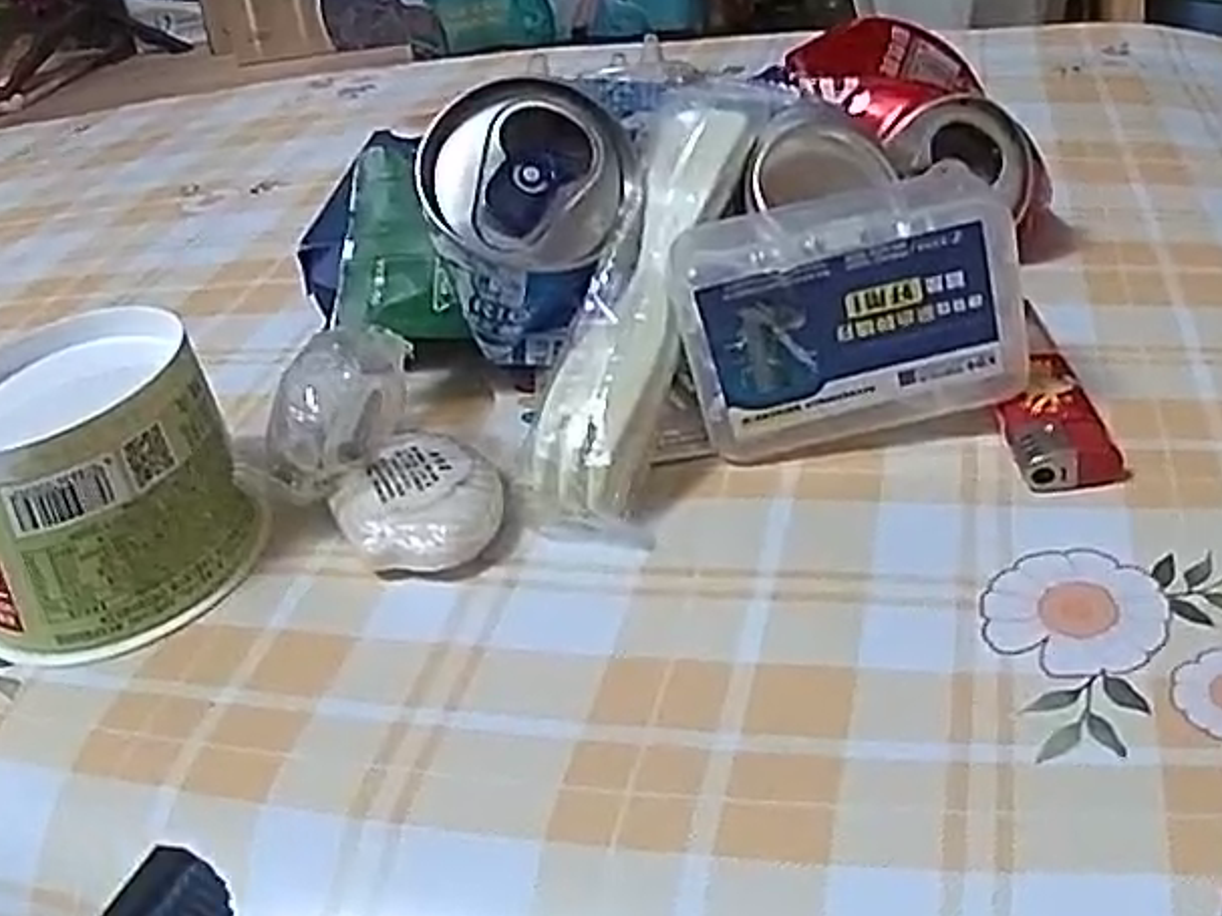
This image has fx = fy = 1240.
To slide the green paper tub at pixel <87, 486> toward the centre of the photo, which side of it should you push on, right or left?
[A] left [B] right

[A]

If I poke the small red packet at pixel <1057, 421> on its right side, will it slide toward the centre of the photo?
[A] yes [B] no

[A]

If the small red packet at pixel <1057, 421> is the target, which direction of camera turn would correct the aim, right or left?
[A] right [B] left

[A]

